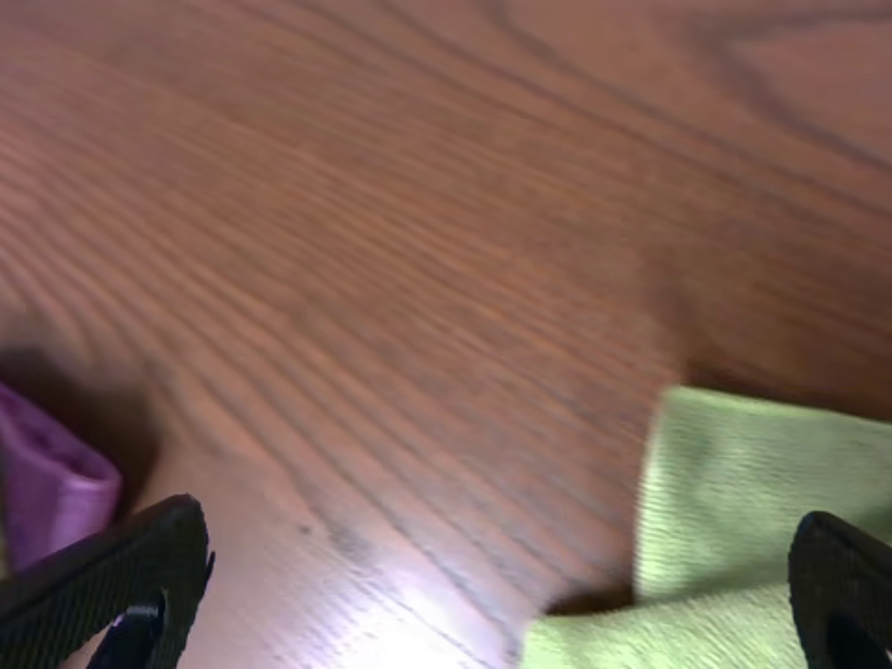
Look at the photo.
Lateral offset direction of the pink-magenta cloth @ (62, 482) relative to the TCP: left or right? I'm going with left.
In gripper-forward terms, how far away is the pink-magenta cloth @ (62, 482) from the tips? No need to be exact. Roughly 5 in.
